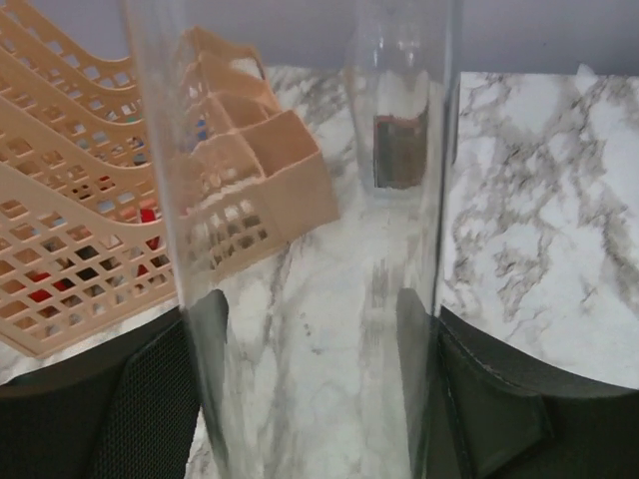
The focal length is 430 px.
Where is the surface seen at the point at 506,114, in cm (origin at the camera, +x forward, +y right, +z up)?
(47.3, 20.7, 13.8)

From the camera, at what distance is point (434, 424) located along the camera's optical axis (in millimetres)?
104

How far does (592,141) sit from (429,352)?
42.0 cm

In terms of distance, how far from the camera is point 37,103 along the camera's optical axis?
405 millimetres

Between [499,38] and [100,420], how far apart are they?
1.967 ft

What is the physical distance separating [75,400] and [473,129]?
0.476 metres

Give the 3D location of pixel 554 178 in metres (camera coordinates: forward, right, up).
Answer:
(0.405, 0.224, 0.058)

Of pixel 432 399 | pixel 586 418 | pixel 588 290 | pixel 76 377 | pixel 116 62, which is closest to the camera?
pixel 586 418

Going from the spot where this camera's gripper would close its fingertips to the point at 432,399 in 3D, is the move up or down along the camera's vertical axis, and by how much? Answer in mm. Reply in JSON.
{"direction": "down", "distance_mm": 19}

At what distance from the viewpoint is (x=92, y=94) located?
491 mm

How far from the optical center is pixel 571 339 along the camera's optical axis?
311 mm

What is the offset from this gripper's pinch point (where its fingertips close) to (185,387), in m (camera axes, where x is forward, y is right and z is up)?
(-0.036, -0.031, -0.018)

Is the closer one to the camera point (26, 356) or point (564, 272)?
point (564, 272)

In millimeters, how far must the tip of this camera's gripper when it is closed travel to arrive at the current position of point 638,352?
278

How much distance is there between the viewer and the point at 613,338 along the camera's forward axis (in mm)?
305

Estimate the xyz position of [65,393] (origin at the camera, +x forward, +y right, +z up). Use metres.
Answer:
(0.065, -0.038, -0.023)

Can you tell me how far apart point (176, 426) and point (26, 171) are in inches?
13.59

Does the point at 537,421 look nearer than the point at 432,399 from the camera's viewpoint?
Yes

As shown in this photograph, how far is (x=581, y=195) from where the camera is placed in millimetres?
387

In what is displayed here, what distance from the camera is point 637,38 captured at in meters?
0.483

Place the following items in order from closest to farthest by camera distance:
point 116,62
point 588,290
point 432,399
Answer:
point 432,399, point 588,290, point 116,62

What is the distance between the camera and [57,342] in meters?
0.398

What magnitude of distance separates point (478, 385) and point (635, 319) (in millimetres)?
314

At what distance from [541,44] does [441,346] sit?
555 millimetres

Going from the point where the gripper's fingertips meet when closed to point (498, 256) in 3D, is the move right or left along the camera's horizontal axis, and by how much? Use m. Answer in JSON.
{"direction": "right", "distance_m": 0.158}

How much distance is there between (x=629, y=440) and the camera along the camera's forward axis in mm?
42

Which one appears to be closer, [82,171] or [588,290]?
[588,290]
